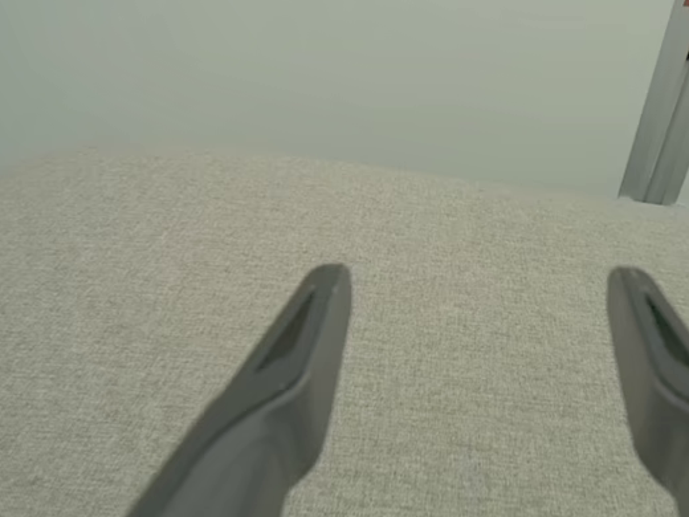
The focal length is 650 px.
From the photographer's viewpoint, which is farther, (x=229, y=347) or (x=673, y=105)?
(x=673, y=105)

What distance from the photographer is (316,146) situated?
0.790 metres

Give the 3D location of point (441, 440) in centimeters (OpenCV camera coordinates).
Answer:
(3.7, 6.9, 24.5)

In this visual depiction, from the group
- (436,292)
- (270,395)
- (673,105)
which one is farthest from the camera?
(673,105)

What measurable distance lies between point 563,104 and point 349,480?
0.593 meters

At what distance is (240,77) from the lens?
30.16 inches

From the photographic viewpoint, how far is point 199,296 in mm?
321

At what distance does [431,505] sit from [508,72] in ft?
1.908

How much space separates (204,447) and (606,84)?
2.348 ft

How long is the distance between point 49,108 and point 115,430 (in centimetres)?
68.0

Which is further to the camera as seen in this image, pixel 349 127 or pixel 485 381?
pixel 349 127

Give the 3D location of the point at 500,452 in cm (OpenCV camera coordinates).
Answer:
(5.9, 7.4, 24.0)

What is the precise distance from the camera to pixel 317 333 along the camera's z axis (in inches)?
3.57

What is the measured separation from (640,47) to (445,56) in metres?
0.213

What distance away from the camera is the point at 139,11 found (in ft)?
2.458

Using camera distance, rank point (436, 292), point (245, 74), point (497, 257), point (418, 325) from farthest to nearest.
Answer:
point (245, 74), point (497, 257), point (436, 292), point (418, 325)

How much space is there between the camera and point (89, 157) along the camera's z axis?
18.58 inches

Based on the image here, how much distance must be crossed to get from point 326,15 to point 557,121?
282mm

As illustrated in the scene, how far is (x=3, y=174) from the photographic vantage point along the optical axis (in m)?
0.454

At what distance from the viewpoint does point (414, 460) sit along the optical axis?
9.36 inches

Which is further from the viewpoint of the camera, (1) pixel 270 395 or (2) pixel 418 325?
(2) pixel 418 325

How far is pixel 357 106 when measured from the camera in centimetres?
75.7

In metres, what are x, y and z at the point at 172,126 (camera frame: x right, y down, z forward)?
(-0.200, -0.158, 0.815)
